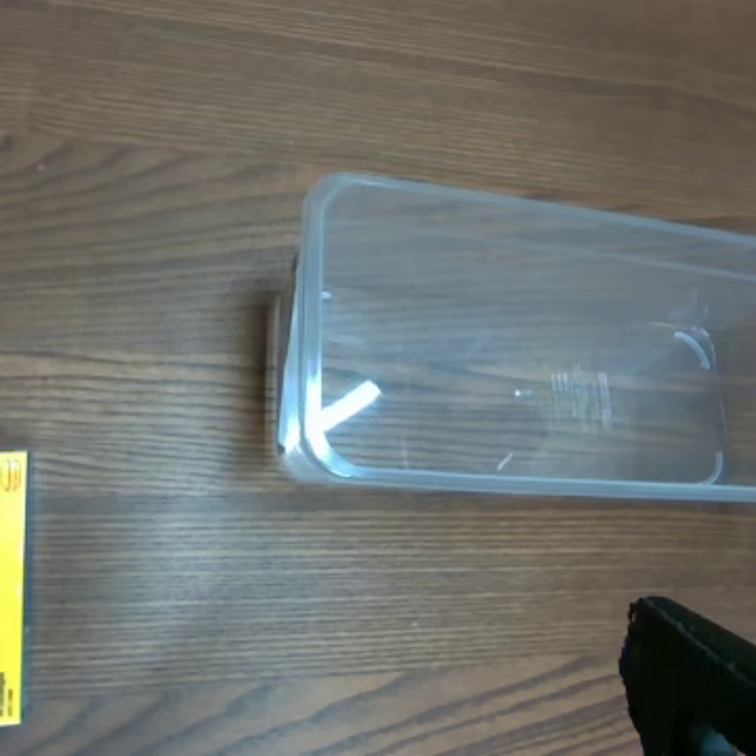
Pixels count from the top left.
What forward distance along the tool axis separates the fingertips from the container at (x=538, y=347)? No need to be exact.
31 cm

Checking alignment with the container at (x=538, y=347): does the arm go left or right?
Right

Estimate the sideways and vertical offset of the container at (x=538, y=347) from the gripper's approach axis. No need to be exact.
Right 15 cm; down 9 cm

